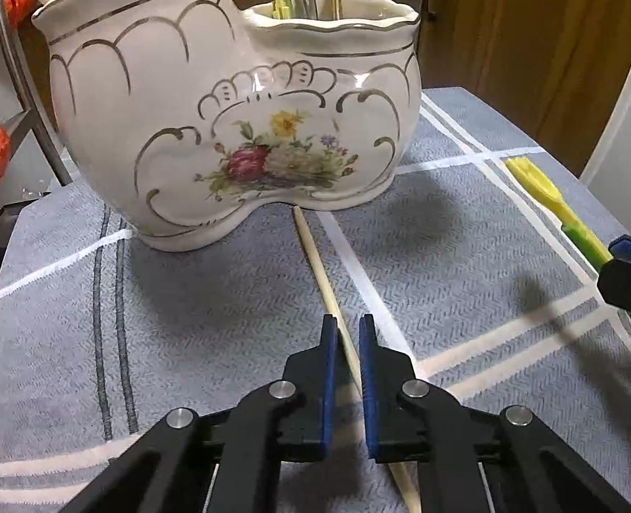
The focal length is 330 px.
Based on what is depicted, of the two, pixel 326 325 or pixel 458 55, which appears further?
pixel 458 55

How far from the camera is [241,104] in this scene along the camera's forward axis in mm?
111

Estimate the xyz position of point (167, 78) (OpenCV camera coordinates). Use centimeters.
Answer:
(-5.0, -5.7, 8.9)

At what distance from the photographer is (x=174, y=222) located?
137 millimetres

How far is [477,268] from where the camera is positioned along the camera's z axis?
145 millimetres

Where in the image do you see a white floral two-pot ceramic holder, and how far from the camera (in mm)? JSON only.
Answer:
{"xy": [246, 131], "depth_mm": 119}

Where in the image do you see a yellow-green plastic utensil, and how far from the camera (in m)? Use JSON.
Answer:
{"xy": [553, 195], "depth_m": 0.095}

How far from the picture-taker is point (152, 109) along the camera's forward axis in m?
0.092

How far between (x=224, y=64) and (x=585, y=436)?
0.206m

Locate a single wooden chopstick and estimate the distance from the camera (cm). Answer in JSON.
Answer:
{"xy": [320, 270], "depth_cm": 14.8}

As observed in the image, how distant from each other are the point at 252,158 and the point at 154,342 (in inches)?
3.53

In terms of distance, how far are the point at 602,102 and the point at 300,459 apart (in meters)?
0.432

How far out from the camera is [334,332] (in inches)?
4.43

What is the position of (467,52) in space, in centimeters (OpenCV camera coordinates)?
(23.6, -32.7, 41.2)

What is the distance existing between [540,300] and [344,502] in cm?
12.5

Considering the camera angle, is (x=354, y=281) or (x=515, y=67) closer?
(x=354, y=281)

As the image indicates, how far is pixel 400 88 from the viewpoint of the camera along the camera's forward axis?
0.119 meters

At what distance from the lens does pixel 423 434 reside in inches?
2.63

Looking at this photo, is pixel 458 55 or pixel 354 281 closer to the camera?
pixel 354 281

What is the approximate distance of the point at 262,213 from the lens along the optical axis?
173mm
